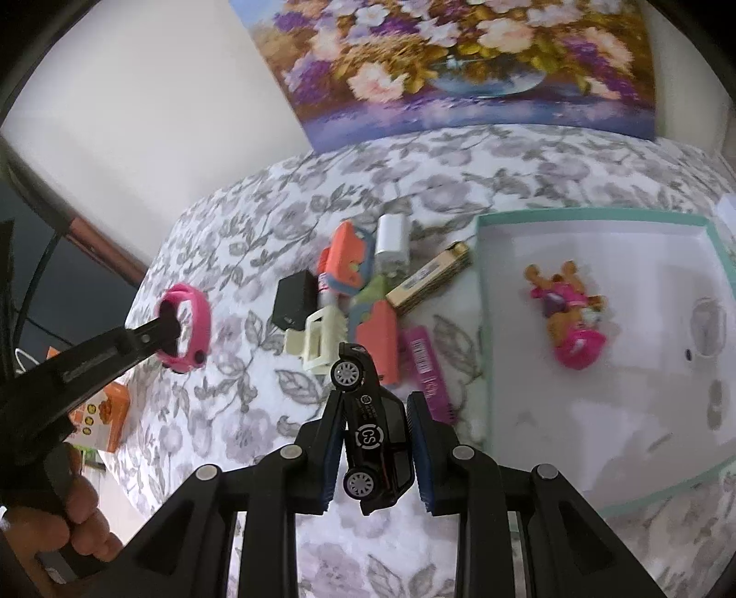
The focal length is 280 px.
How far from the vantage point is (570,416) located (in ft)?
0.505

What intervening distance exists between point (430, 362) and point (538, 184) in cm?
22.9

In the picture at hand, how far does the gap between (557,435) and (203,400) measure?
0.358m

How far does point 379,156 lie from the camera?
0.361 m

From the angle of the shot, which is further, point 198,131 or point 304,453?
point 198,131

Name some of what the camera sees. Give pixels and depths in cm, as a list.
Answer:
- black toy car (373, 428): 10.1 cm

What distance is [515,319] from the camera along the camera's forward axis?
19.8cm

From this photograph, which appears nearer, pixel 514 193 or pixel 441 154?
pixel 514 193

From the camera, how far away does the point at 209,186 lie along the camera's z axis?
0.578 meters

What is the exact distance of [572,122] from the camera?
25.4 centimetres

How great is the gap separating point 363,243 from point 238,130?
0.448m

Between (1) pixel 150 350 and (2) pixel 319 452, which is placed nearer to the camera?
(2) pixel 319 452

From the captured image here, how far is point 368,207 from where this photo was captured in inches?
12.46

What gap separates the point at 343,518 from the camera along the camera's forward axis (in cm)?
18.3

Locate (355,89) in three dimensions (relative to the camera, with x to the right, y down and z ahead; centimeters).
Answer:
(-2.6, -35.4, 31.8)

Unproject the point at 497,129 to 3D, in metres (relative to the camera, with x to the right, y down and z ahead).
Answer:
(0.176, -0.276, 0.303)

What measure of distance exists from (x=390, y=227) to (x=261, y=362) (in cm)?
18.5

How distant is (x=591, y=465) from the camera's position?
133mm
